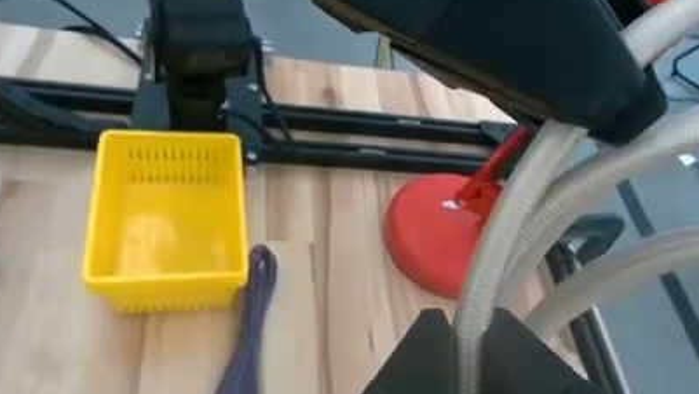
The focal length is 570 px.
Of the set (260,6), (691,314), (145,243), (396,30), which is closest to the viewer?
(396,30)

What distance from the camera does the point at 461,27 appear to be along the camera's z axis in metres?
0.106

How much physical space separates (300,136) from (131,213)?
19.8cm

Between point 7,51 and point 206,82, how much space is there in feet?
0.865

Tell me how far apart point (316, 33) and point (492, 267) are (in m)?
2.270

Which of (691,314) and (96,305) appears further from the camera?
(691,314)

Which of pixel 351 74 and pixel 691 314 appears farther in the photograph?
pixel 691 314

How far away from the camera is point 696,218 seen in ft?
6.507

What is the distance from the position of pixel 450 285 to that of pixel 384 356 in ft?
0.309

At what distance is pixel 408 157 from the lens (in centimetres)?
62.7

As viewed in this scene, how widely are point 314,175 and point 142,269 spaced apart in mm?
199

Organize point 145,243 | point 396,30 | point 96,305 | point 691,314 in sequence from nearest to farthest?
point 396,30, point 96,305, point 145,243, point 691,314

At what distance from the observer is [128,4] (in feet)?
7.142

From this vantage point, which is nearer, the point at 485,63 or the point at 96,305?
the point at 485,63

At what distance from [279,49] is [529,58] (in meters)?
2.143

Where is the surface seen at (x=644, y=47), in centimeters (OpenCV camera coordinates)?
(5.0, -2.6, 9.4)

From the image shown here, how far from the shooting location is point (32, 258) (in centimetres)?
48.8

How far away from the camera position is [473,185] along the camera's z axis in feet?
1.700

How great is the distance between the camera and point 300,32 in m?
2.256

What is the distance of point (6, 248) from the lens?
19.29 inches

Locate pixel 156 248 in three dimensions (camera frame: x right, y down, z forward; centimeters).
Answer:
(-16.7, 4.6, 51.0)

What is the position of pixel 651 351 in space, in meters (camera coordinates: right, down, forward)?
(0.883, 0.449, 1.549)

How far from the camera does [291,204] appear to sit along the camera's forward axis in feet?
1.884
